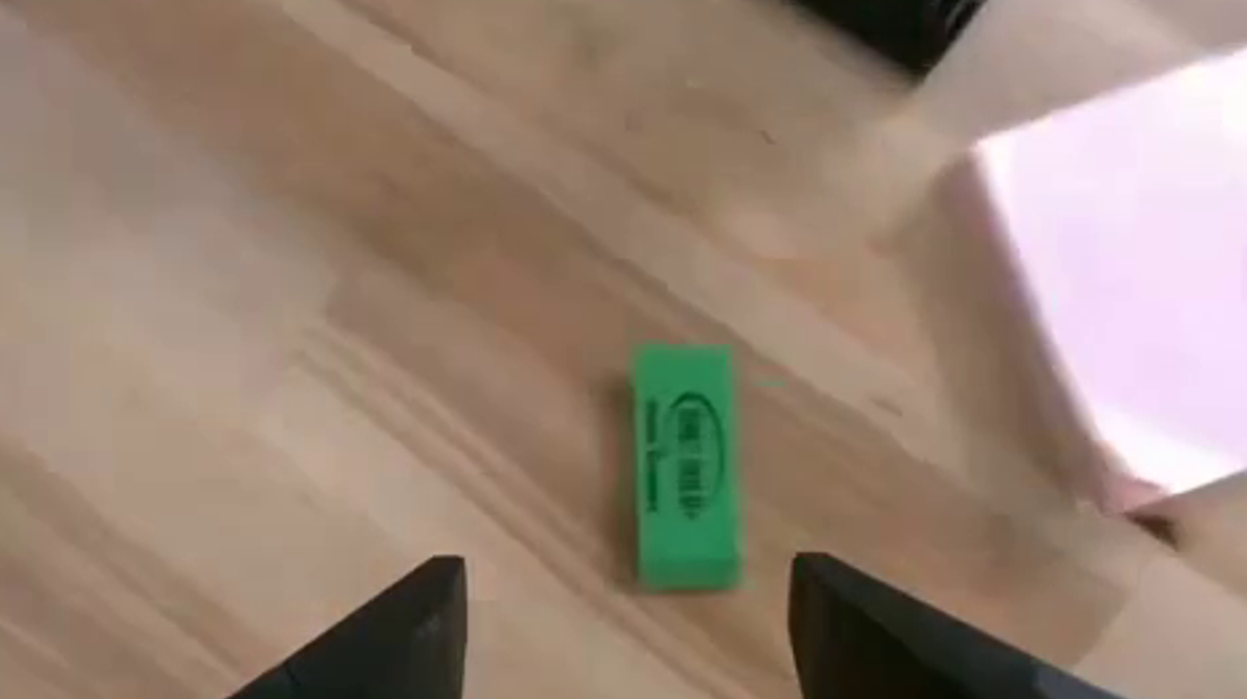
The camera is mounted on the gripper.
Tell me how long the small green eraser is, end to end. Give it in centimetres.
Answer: 4.9cm
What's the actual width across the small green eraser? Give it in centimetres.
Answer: 2.0cm
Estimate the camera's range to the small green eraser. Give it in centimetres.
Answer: 17.0cm
